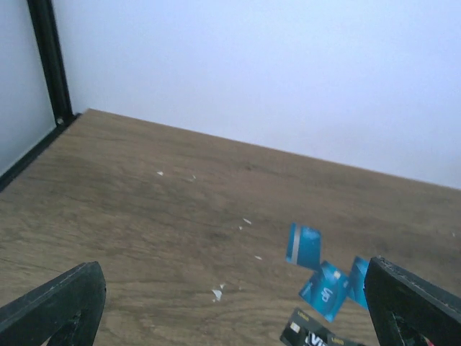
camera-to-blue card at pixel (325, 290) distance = 40.9 centimetres
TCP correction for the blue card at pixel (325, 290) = right 13.4 centimetres, down 25.2 centimetres
